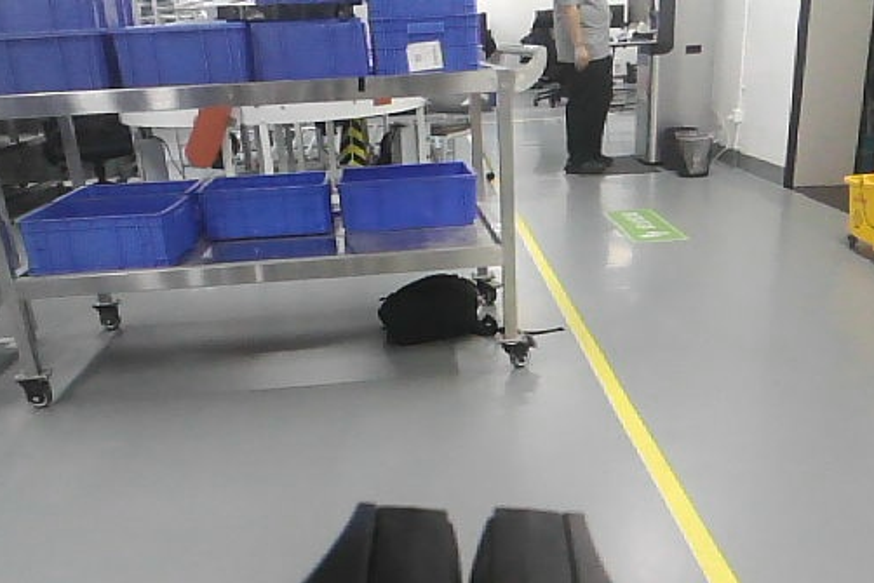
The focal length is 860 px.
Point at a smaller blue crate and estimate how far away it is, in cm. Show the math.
Pixel: (383, 199)
Opposite edges: (342, 200), (476, 193)
Size in pixels = √((476 − 342)² + (200 − 193)²) = 134 px
Actual size ≈ 44.1 cm
Depth = focal length × actual size ÷ size in pixels = 860 × 44.1 ÷ 134 = 283.0 cm
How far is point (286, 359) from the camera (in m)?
2.749
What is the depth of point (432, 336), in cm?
286.2
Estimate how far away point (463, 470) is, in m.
2.022
